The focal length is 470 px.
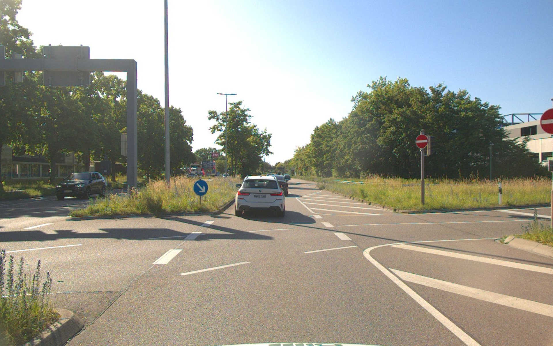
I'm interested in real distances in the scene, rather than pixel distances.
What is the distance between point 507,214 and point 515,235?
25.3 feet

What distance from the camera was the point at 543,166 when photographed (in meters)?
53.3

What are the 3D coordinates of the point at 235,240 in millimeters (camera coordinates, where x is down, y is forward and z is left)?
(1532, 10653, 1042)

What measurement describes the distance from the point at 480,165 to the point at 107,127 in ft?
167

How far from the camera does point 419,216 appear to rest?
1767 cm

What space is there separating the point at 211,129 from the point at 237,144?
4.20m

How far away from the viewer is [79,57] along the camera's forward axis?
1946 cm

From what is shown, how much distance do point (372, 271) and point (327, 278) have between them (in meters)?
0.97

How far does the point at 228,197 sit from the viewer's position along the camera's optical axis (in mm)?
23725

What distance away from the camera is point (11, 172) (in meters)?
57.9

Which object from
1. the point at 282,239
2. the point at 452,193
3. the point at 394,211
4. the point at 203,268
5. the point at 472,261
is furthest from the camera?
the point at 452,193

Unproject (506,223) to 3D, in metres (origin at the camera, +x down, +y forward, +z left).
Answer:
(1.66, 15.07, -7.30)

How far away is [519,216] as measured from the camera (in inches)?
681

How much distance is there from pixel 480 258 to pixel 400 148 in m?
52.9

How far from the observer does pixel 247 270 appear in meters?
7.39

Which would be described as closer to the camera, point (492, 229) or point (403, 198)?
point (492, 229)

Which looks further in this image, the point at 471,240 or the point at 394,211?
the point at 394,211

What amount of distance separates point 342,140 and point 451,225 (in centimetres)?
6332

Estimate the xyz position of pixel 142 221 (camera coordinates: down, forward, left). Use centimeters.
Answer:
(155, 1474, 440)

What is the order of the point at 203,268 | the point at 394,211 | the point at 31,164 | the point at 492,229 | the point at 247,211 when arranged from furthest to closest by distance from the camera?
the point at 31,164
the point at 394,211
the point at 247,211
the point at 492,229
the point at 203,268

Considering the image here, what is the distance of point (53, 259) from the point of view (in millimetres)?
8304

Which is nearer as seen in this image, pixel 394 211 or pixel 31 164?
pixel 394 211

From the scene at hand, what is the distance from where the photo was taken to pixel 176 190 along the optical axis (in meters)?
19.7
